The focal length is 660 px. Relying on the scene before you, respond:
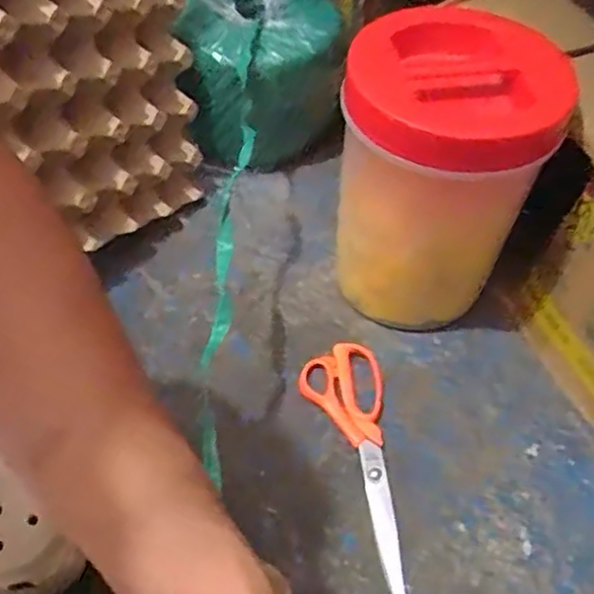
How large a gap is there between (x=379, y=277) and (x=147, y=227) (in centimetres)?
24.7

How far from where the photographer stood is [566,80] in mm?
479

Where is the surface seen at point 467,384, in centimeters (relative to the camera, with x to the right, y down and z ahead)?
(15.1, 7.8, 59.4)

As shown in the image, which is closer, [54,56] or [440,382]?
[54,56]

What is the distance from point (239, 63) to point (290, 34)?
0.077 m

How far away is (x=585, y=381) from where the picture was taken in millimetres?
575

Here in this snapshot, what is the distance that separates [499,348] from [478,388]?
54 mm

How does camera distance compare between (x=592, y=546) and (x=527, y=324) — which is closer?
(x=592, y=546)

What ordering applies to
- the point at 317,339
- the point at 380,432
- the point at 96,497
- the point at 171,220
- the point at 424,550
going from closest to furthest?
the point at 96,497 → the point at 424,550 → the point at 380,432 → the point at 317,339 → the point at 171,220

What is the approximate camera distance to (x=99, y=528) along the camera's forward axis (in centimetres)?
26.0

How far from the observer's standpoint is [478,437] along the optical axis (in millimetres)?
561

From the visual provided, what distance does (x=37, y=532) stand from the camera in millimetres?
441

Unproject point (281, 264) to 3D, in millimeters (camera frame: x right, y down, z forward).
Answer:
(-16, -33, 680)

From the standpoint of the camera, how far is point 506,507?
1.716ft

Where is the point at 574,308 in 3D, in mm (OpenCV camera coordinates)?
(238, 10, 573)

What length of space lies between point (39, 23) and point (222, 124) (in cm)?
23.4

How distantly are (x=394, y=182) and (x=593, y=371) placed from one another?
0.246m

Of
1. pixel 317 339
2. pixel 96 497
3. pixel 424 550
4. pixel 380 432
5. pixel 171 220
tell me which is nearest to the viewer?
pixel 96 497

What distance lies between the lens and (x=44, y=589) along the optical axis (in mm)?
447

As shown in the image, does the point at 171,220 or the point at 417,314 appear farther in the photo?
the point at 171,220

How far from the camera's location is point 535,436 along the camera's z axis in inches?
22.22

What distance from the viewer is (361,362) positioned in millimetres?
599

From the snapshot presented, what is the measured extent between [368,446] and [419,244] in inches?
6.72
